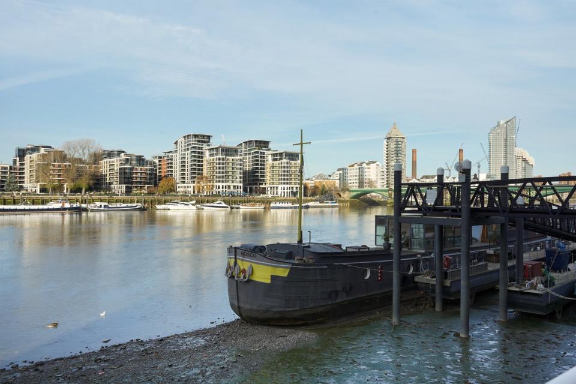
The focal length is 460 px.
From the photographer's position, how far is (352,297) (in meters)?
22.0

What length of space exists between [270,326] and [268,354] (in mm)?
3330

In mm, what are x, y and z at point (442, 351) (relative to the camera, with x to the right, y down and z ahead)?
(6034, 6244, 17797)

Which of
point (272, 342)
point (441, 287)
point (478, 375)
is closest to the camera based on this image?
point (478, 375)

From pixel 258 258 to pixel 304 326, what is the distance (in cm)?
378

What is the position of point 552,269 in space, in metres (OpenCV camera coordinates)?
(15.19, 4.45, 26.12)

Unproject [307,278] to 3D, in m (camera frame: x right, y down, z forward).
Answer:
(0.87, 3.86, 20.42)

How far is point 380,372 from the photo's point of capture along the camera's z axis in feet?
52.5

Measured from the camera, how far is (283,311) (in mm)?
20281

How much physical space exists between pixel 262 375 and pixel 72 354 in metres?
8.45

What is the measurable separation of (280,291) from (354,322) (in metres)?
4.21

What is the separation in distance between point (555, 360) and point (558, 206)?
5.99 m

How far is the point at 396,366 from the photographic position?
16.5m

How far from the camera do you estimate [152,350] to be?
61.0 ft

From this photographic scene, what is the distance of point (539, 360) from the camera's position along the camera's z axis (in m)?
16.9

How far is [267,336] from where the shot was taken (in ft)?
64.7

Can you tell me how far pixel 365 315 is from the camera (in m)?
22.5

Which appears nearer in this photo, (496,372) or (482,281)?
(496,372)

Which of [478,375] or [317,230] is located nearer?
[478,375]

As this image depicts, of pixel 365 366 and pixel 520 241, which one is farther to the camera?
pixel 520 241

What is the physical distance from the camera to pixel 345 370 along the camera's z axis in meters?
16.2

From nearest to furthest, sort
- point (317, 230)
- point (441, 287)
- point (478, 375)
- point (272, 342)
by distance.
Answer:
point (478, 375) → point (272, 342) → point (441, 287) → point (317, 230)

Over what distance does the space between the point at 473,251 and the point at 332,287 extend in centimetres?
1111
